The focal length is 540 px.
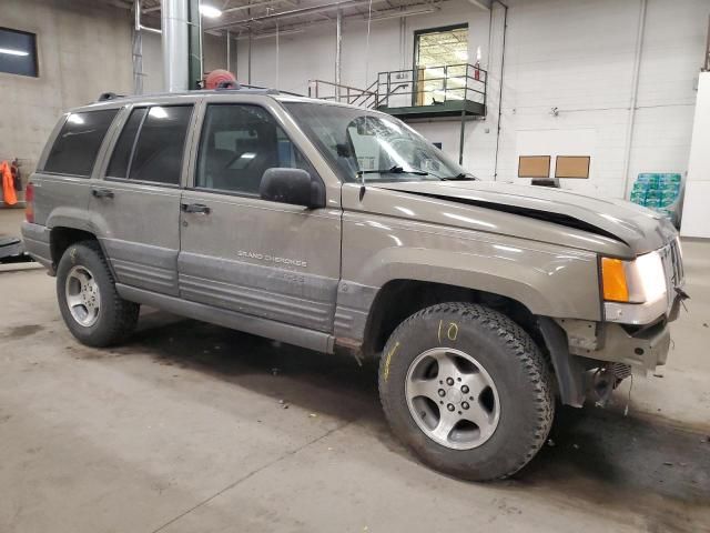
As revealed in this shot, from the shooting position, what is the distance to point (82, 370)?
3.79m

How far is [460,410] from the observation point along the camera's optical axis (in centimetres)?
254

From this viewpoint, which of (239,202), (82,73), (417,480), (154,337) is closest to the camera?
(417,480)

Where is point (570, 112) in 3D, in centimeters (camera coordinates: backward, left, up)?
(-1538, -618, 440)

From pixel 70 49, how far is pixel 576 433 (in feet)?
64.6

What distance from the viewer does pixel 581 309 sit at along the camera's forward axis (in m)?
2.18

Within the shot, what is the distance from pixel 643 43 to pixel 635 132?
2.29 meters

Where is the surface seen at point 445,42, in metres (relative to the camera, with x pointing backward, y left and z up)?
(-17.95, -3.02, 7.47)

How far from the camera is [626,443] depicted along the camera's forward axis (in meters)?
3.01

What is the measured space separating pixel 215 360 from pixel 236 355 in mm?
181

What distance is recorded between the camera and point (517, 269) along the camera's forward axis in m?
2.29

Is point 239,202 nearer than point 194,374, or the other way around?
point 239,202

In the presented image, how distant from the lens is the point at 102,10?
717 inches

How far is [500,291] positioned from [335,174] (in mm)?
1080

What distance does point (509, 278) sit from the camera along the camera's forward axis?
2293 millimetres

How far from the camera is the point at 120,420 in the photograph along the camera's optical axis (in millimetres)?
3049

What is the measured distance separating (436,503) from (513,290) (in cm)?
99

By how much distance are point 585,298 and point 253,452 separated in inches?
69.0

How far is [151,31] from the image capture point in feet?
62.5

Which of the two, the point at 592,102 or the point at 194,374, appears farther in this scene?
the point at 592,102

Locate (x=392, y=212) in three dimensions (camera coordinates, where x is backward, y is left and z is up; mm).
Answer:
(-2637, -182, 264)

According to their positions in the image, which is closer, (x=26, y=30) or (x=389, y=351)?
(x=389, y=351)

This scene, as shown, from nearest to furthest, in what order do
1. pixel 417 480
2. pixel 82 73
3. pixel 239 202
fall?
pixel 417 480 → pixel 239 202 → pixel 82 73
